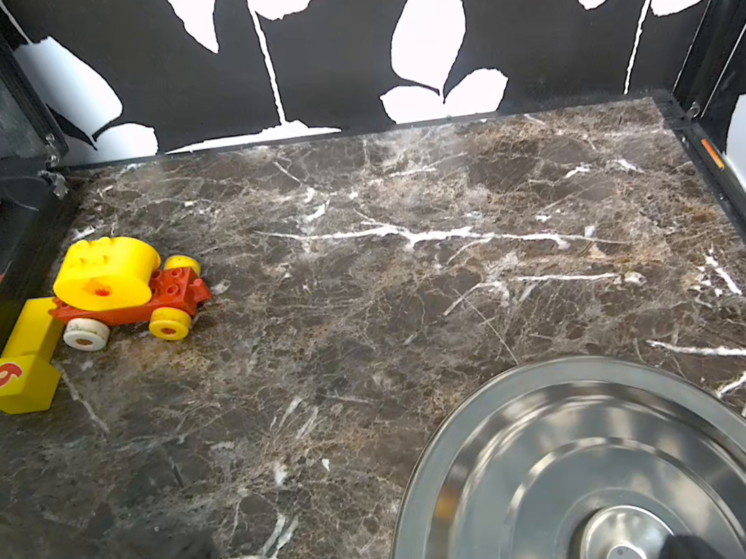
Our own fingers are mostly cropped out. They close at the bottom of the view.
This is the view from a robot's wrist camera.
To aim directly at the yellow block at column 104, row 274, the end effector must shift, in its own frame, down.
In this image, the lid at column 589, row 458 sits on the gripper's right.
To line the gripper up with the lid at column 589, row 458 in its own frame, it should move 0.097 meters right and 0.126 meters down.
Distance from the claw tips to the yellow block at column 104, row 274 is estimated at 0.326 meters.
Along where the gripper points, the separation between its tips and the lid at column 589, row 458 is 0.150 meters.
